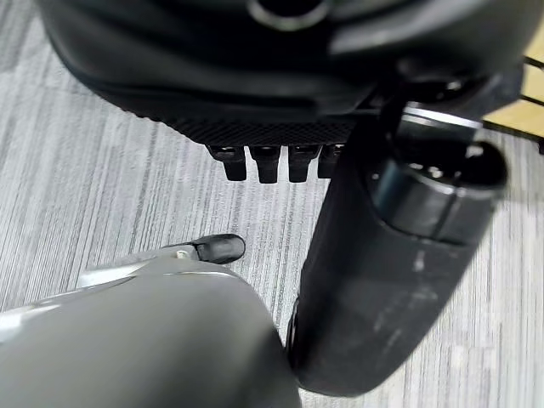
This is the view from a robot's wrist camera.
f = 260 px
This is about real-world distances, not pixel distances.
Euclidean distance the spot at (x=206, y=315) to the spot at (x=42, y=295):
673mm
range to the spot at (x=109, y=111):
602mm
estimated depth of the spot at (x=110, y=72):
48mm
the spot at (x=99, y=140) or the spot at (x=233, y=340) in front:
The spot at (x=233, y=340)
